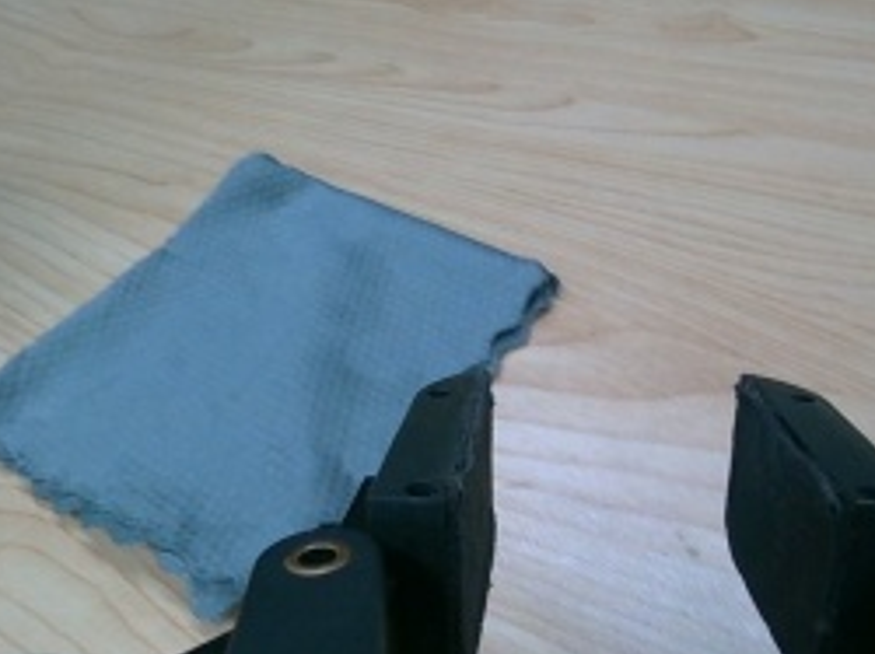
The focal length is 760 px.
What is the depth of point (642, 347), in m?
0.198
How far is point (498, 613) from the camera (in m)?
0.158
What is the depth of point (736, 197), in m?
0.231
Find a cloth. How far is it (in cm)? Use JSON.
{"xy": [246, 361], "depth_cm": 20.9}
